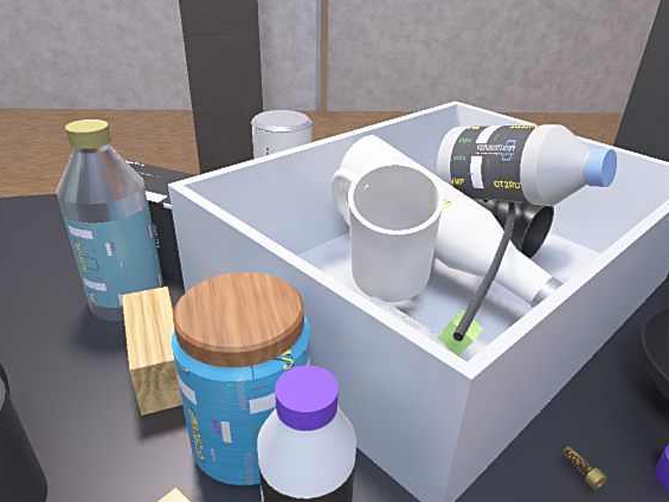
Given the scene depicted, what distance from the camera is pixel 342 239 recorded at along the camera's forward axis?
0.608m

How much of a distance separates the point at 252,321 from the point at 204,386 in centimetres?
4.4

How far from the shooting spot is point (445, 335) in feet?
1.264

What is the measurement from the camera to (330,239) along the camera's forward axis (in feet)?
1.988

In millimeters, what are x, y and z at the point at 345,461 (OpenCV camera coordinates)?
(5, 103, 257)

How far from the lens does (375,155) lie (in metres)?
0.493

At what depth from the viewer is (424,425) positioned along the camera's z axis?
30.2 cm

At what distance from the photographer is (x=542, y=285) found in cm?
41.2

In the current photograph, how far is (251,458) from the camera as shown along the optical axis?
322 mm

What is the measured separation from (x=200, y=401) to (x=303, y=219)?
28.9 centimetres

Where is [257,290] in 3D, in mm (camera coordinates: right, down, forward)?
(-47, 24, 324)

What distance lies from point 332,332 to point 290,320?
47 mm

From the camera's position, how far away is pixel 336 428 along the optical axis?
255 mm

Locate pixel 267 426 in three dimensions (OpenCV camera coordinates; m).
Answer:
(-0.034, 0.088, 0.264)

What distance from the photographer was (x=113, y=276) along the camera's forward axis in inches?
17.95

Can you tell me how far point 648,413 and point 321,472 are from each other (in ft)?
0.953
